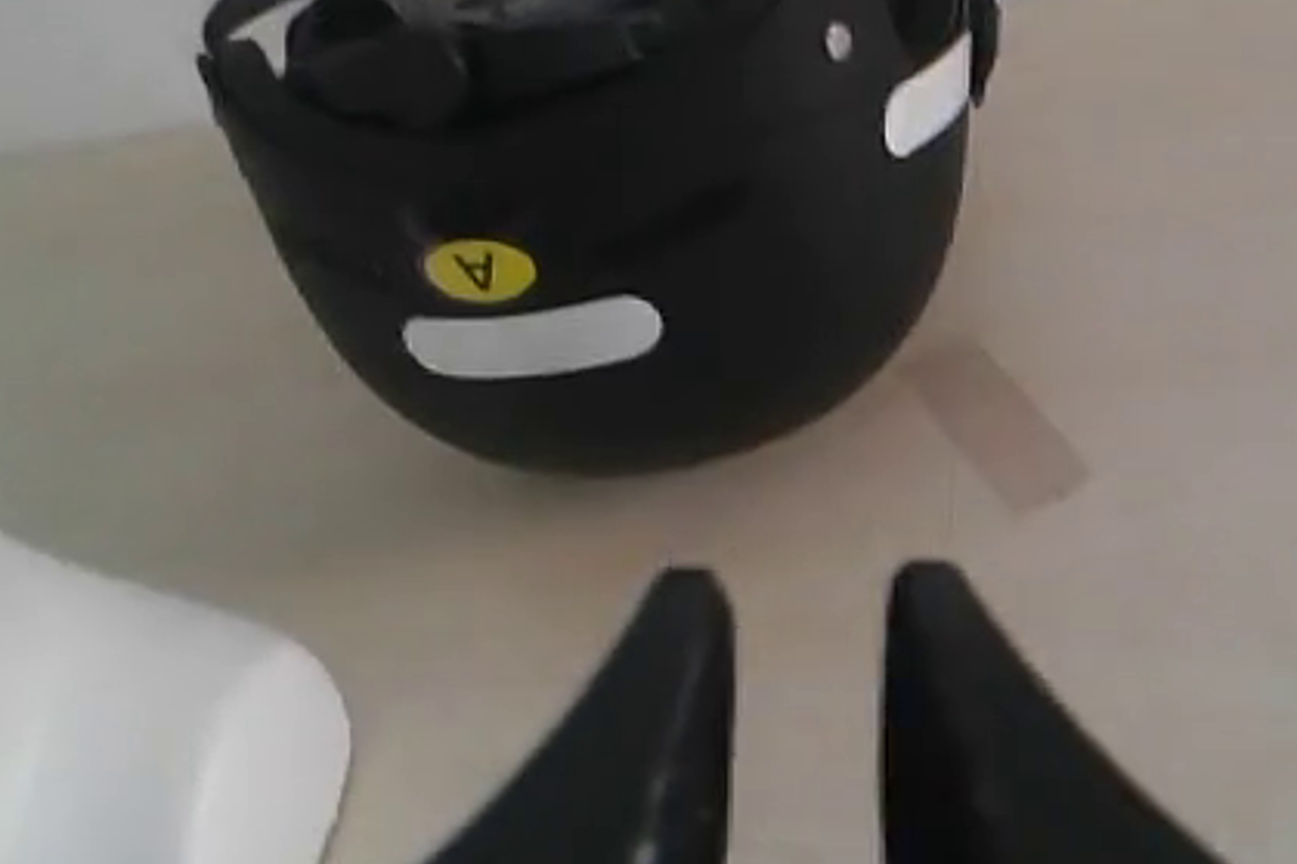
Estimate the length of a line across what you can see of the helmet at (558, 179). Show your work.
Physical size ~ 20.7 cm
Opposite edges: (283, 261), (998, 50)
Apparent size = sqrt((998 - 283)**2 + (261 - 50)**2) = 745 px
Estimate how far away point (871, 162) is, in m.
0.38
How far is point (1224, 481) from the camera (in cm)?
44.1
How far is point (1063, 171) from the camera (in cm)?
57.1
